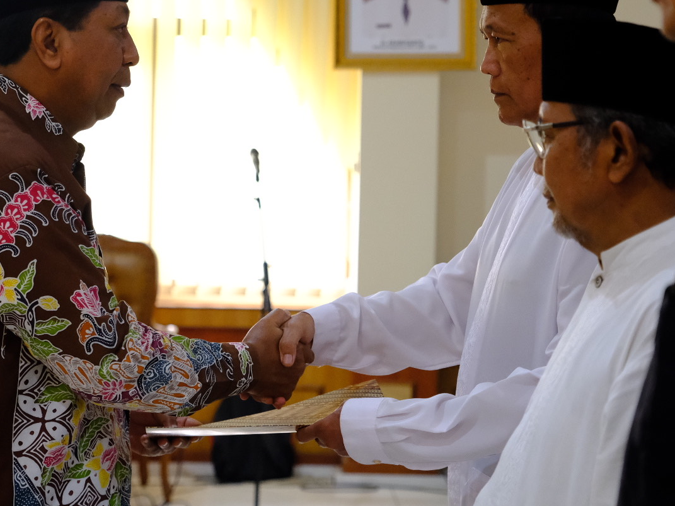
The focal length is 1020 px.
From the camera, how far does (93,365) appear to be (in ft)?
4.66

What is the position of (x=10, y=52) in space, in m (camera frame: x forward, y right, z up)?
(1.57, -0.51, 0.31)

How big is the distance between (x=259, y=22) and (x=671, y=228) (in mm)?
4685

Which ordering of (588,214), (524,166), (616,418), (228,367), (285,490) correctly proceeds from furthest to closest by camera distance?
(285,490), (524,166), (228,367), (588,214), (616,418)

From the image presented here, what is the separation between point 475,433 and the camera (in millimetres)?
1696

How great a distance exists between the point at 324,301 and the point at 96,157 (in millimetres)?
1523

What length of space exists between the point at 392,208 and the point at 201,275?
1176mm

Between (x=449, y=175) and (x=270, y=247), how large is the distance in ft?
3.51

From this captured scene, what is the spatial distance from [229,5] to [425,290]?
3.77 metres

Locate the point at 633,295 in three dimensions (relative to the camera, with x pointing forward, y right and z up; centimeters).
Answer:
(118, 34, -5)

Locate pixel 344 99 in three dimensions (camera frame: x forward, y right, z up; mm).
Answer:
(5651, 38, 851)

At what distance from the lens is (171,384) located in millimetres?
1530

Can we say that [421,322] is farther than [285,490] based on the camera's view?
No

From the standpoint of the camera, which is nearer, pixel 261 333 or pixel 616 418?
pixel 616 418

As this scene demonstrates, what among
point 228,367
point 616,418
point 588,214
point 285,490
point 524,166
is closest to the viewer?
point 616,418

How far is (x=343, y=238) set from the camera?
5710 mm

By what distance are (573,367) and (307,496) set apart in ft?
13.9

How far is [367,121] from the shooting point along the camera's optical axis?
534cm

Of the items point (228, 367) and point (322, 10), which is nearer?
point (228, 367)

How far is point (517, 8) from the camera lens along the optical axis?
6.18 feet

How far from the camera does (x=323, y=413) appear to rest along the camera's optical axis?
1.85 meters

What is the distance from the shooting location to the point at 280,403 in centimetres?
216

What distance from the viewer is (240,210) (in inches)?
224
